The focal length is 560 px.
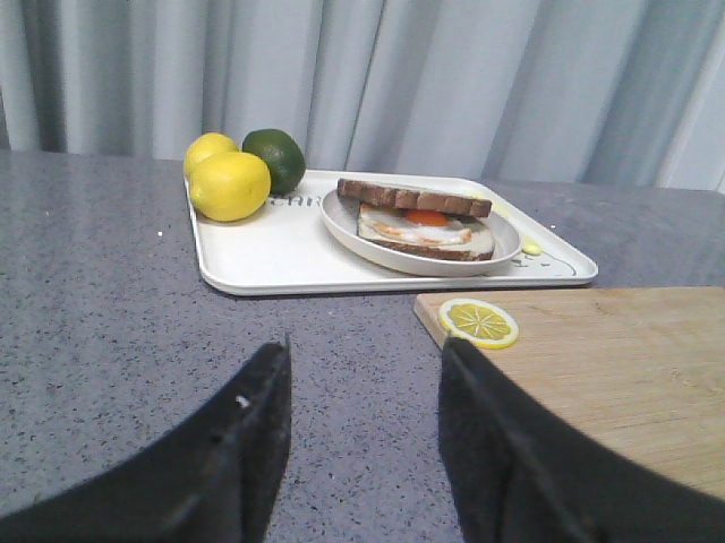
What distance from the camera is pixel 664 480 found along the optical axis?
0.214 feet

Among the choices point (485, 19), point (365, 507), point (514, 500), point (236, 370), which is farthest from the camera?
point (485, 19)

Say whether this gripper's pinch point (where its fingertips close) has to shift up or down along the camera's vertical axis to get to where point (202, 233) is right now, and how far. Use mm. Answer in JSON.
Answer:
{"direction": "up", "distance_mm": 46}

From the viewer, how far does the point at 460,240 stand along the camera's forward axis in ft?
1.715

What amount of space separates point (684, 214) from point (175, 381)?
0.779 metres

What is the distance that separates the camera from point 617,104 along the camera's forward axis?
0.859 metres

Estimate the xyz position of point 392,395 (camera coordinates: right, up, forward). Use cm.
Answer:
(1.8, -9.0, 34.4)

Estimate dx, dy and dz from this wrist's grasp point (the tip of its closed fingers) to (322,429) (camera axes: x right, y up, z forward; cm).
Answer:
(-2.2, -6.7, 19.3)

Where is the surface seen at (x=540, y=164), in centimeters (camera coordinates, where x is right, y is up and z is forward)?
(27.5, 13.0, 86.6)

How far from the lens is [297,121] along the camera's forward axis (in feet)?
2.244

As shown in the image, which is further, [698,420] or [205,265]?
[205,265]

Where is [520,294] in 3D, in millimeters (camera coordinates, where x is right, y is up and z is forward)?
(132, -39, 469)

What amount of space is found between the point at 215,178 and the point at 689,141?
799 millimetres

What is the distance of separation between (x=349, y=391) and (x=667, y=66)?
0.785 m

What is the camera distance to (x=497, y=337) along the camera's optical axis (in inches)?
15.43

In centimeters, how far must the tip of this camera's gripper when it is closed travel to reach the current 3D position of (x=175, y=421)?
21.5

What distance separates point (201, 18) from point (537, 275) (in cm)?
44.5

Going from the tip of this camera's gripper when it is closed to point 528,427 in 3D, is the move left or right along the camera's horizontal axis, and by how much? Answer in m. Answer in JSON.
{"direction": "right", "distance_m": 0.024}

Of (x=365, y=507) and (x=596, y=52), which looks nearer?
(x=365, y=507)

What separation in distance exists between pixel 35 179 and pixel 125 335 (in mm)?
280

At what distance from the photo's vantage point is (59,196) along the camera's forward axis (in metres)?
0.520

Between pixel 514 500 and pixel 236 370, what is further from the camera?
pixel 236 370

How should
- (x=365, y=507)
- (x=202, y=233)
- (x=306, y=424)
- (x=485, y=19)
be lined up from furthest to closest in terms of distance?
(x=485, y=19) > (x=202, y=233) > (x=306, y=424) > (x=365, y=507)

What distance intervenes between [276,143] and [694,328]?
1.378ft

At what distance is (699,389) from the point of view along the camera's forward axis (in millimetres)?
387

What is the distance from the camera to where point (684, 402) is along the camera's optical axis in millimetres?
370

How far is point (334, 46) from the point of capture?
26.33 inches
